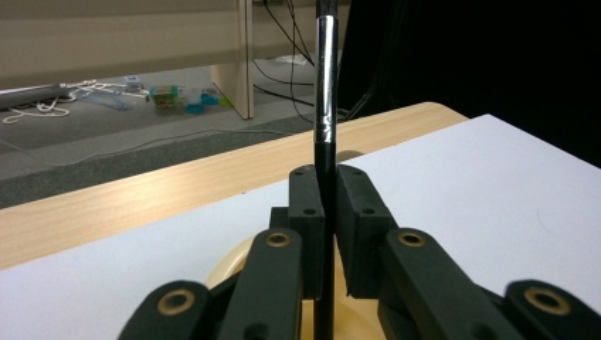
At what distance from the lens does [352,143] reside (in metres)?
0.42

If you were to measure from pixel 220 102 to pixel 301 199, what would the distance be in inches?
72.06

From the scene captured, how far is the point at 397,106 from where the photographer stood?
1.33 meters

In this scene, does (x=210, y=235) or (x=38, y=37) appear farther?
(x=38, y=37)

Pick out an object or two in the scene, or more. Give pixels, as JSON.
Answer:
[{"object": "silver band", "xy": [325, 78]}]

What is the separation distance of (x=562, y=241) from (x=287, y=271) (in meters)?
0.33

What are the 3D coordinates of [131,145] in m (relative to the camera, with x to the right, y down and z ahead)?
(-0.801, -0.119, 1.447)

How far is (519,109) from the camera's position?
85.7cm

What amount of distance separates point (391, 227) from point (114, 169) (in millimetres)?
1476

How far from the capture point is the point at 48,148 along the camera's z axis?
4.528ft

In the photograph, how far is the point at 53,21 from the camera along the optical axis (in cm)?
105.0

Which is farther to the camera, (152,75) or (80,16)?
(152,75)

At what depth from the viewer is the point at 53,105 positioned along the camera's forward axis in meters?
1.66

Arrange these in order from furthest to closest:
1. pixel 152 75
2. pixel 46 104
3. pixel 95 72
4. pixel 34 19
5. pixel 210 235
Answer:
pixel 152 75 > pixel 46 104 > pixel 95 72 > pixel 34 19 > pixel 210 235

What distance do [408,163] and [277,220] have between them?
300 millimetres

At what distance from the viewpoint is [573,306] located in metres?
0.06

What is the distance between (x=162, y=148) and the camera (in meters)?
1.45

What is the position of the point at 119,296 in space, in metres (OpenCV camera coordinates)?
(-0.124, 0.087, 0.209)
